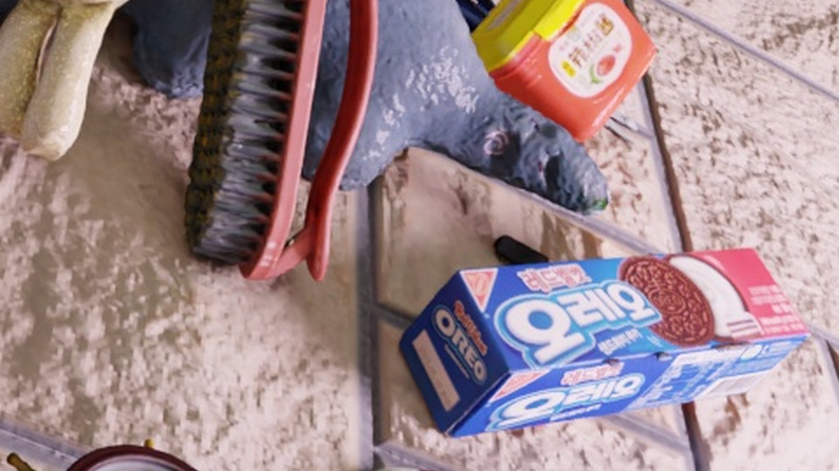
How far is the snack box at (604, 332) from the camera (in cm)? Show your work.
Opposite edges: (404, 361), (795, 309)
Actual size ≈ 18.6 cm
Apparent size = √((795 - 404)² + (361 - 309)²) = 394 px
Focal length ≈ 1610 px
Depth = focal length × actual size / apparent size = 1610 × 18.6 / 394 = 76.0 cm
